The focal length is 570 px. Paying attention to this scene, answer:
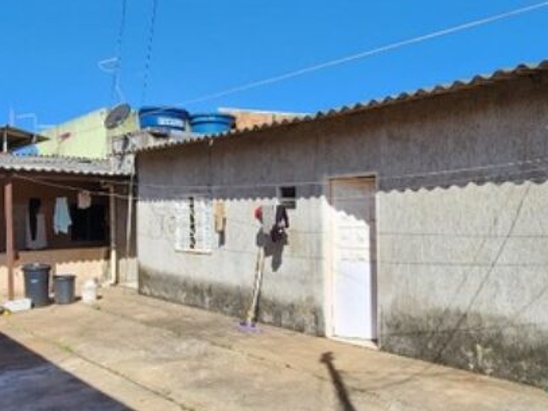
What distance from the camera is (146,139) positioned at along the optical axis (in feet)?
43.6

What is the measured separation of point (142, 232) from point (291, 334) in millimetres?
5272

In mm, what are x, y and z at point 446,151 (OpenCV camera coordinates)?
(2005, -624, 6911)

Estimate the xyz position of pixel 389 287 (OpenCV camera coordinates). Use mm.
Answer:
(1501, 1086, 7578)

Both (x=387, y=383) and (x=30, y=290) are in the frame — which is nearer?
(x=387, y=383)

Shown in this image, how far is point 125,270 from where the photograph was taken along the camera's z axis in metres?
14.4

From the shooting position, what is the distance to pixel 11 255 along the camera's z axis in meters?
11.6

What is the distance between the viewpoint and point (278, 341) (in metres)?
8.24

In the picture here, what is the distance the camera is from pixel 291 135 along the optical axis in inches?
356

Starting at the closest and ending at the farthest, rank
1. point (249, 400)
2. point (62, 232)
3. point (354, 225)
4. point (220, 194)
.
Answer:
point (249, 400)
point (354, 225)
point (220, 194)
point (62, 232)

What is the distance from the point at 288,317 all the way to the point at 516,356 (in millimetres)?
3653

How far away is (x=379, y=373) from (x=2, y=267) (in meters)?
9.30

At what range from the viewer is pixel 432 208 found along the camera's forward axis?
708cm

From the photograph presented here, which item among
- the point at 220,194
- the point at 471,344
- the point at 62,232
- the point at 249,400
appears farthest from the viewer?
the point at 62,232

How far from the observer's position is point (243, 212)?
32.5 ft

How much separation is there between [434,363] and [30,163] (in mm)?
10226

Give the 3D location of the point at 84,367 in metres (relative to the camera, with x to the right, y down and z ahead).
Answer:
(-2.35, 1.99, 6.80)

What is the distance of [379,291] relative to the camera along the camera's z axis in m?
7.74

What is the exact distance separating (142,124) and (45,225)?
370 cm

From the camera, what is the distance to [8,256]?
37.8 ft

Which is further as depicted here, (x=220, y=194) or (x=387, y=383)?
(x=220, y=194)

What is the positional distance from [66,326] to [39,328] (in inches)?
17.1

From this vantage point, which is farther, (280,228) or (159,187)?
(159,187)
